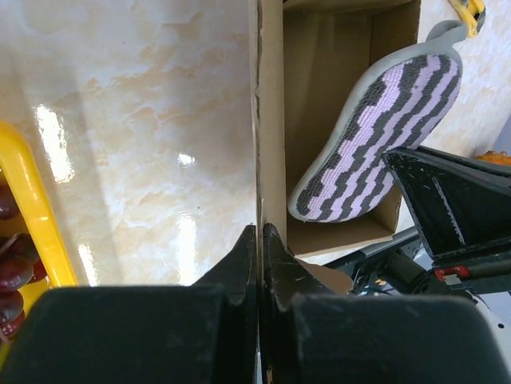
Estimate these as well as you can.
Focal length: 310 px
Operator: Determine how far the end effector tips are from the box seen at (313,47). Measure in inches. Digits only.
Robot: 6.9
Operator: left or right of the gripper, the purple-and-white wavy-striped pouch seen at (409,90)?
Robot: right
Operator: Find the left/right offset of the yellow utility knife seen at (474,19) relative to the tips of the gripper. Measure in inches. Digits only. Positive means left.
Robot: -9.6
